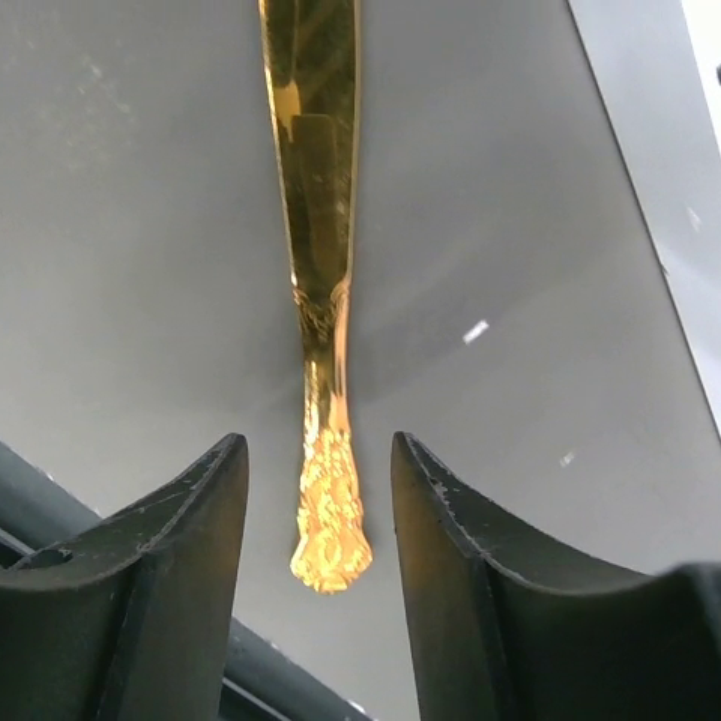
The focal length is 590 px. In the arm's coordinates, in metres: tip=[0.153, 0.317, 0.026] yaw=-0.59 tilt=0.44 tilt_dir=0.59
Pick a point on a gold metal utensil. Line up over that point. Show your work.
Gold metal utensil: pixel (308, 33)
Spot straight below the gripper: (311, 420)
Error right in the image: about -0.001 m
Error up in the image: about 0.091 m
Image right, in the arm's axes = (cos(yaw), sin(yaw)) = (cos(-0.59), sin(-0.59)) = (0.831, -0.556)
Image up, in the arm's axes = (-sin(yaw), cos(yaw)) = (0.556, 0.831)
Move = error right * image right + error up * image up = -0.001 * (0.831, -0.556) + 0.091 * (0.556, 0.831) = (0.050, 0.076) m
New position = tip + move = (0.153, 0.317) + (0.050, 0.076) = (0.203, 0.393) m
Distance to move = sqrt(0.050^2 + 0.076^2) = 0.091 m
Lined up to begin with (within 0.02 m)? 0.091 >= 0.02, so no
